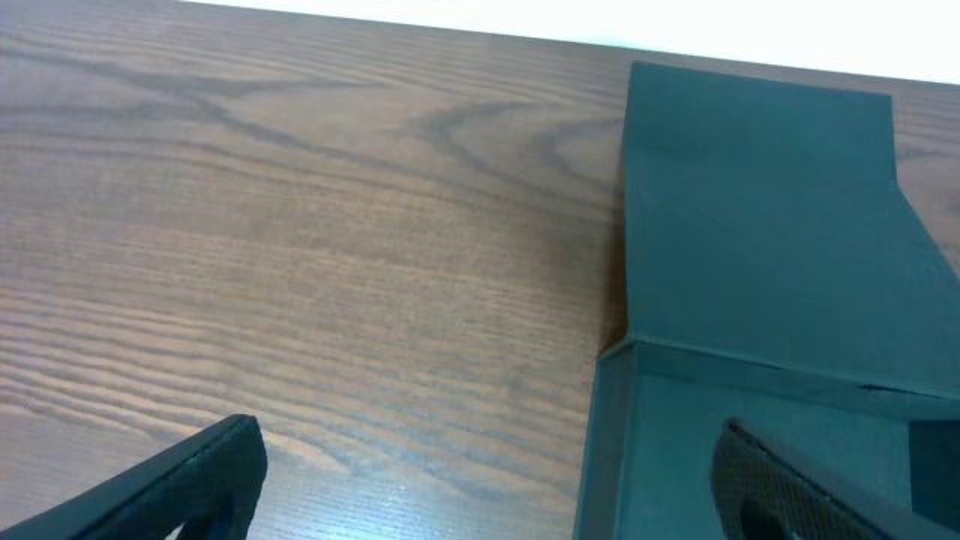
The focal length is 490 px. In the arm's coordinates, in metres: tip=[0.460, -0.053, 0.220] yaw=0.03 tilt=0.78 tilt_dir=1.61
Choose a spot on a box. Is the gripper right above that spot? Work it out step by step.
Box: pixel (795, 284)
Going straight down, the gripper lands at: (484, 437)
Gap right in the picture ≈ 0.179 m
Gap up in the picture ≈ 0.084 m
Picture right, in the arm's axes = (cos(yaw), sin(yaw)) = (cos(0.03), sin(0.03)) = (1.000, 0.030)
Picture up, in the arm's axes = (-sin(yaw), cos(yaw)) = (-0.030, 1.000)
Move = gap right × picture right + gap up × picture up = 0.179 × (1.000, 0.030) + 0.084 × (-0.030, 1.000) = (0.176, 0.089) m
Goal = tip + move = (0.460, -0.053) + (0.176, 0.089) = (0.636, 0.036) m
Distance to move = √(0.176² + 0.089²) = 0.197 m
Lined up (within 0.02 m)? 0.197 ≥ 0.02, so no
